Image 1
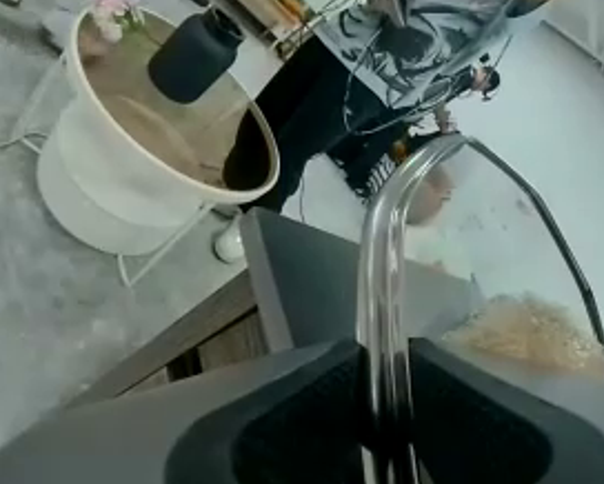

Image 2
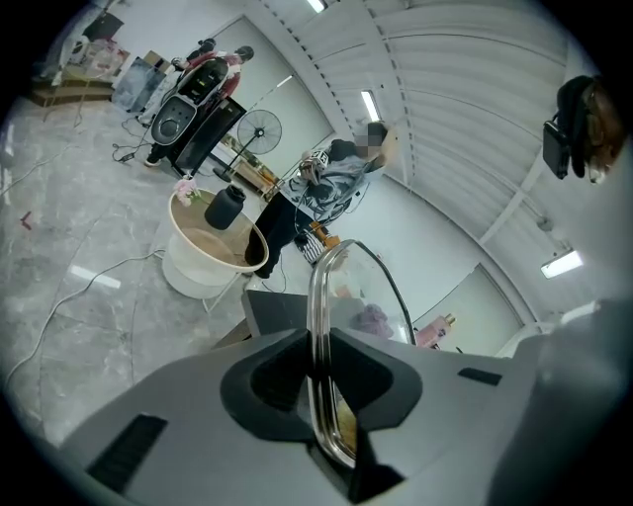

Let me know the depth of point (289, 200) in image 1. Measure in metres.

1.914 meters

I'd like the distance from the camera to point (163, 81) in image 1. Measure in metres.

0.648 meters

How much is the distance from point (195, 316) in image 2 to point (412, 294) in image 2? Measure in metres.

3.041 meters

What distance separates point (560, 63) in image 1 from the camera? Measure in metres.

2.399 meters

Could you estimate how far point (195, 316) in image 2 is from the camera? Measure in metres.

0.660 meters

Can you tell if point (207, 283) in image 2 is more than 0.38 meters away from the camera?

yes

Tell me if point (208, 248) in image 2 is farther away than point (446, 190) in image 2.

no

